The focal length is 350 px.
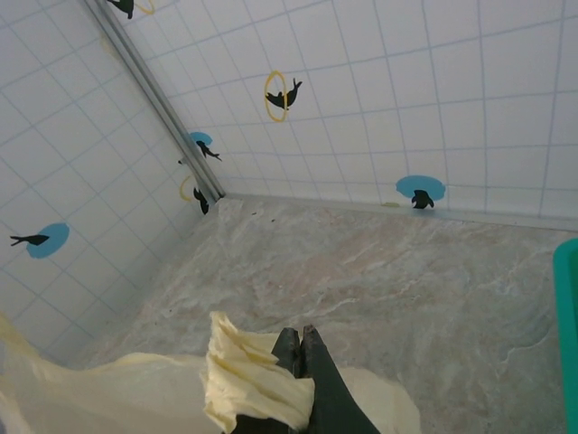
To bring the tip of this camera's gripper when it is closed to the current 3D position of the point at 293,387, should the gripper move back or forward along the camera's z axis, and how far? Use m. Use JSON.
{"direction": "back", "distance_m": 0.031}

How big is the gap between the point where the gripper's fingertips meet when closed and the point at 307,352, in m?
0.019

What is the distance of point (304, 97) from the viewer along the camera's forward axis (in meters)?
0.638

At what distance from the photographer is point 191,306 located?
68.5 centimetres

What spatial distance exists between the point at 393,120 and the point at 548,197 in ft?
0.867

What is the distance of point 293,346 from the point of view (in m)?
0.079

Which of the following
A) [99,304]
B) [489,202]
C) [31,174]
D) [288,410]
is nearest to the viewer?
[288,410]

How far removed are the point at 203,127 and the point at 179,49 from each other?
0.190 metres

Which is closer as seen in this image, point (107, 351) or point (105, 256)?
point (107, 351)

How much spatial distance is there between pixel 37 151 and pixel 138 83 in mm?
262

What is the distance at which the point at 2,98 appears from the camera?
2.025 feet

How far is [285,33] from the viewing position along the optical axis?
57.0 centimetres

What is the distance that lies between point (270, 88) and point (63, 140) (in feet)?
1.402

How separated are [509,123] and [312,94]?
0.314 m

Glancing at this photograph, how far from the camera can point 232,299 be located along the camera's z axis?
25.90 inches

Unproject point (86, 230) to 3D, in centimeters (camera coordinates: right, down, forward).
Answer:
(-44.2, 2.7, 75.1)

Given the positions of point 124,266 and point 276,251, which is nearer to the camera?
point 276,251

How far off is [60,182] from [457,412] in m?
0.777

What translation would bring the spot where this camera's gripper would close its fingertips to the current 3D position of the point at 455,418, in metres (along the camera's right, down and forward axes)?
(0.179, 0.188, 0.293)

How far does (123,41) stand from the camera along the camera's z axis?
29.44 inches

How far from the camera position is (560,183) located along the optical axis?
1.680 ft

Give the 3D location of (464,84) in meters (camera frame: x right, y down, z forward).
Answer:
(0.238, -0.184, 0.485)

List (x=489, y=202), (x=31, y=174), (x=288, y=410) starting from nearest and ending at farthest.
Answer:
(x=288, y=410), (x=489, y=202), (x=31, y=174)

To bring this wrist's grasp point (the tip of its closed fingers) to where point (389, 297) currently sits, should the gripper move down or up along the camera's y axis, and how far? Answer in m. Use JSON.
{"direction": "down", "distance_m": 0.086}

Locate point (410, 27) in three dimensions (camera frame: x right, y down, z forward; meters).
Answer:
(0.158, -0.255, 0.470)

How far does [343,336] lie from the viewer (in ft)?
1.689

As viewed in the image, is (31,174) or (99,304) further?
(99,304)
